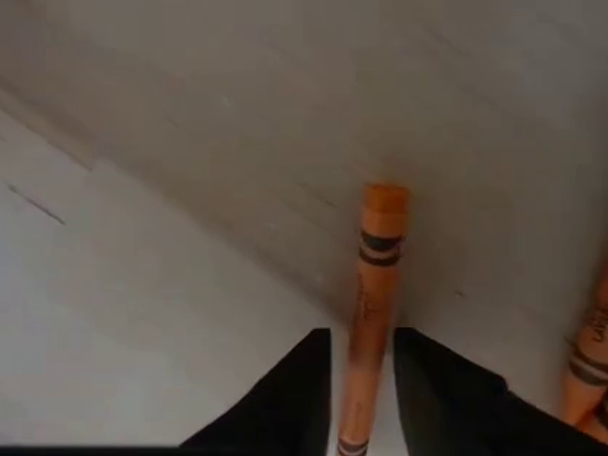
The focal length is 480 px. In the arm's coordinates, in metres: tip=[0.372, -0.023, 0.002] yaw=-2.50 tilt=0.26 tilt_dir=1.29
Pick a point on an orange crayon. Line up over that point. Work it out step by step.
Orange crayon: pixel (366, 313)
Going straight down, the gripper lands at: (372, 350)
Error right in the picture ≈ -0.002 m
Error up in the picture ≈ 0.011 m
Picture right, in the arm's axes = (cos(yaw), sin(yaw)) = (cos(-2.50), sin(-2.50)) = (-0.801, -0.598)
Picture up, in the arm's axes = (-sin(yaw), cos(yaw)) = (0.598, -0.801)
Move = error right × picture right + error up × picture up = -0.002 × (-0.801, -0.598) + 0.011 × (0.598, -0.801) = (0.008, -0.008) m
Goal = tip + move = (0.372, -0.023) + (0.008, -0.008) = (0.380, -0.031) m
Length of the move = √(0.008² + (-0.008)²) = 0.011 m
Lined up already (within 0.02 m)? 0.011 < 0.02, so yes
